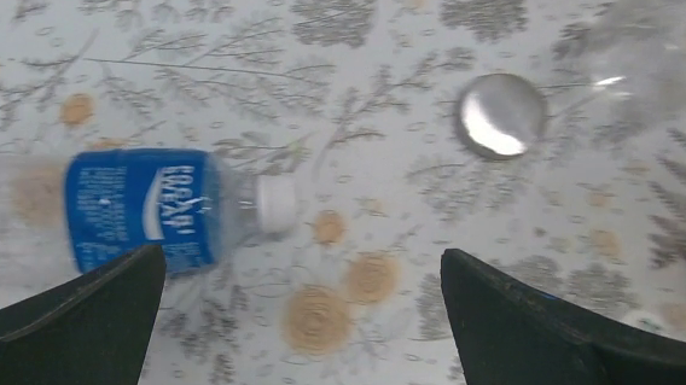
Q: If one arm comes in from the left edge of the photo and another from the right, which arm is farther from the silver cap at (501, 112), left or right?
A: left
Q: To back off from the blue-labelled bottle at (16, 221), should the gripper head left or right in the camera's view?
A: right
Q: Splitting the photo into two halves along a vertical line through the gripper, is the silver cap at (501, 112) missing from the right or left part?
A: left
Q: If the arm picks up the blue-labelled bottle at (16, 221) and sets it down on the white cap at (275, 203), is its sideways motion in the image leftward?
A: no
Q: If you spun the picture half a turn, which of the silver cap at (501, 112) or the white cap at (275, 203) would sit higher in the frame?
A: the white cap
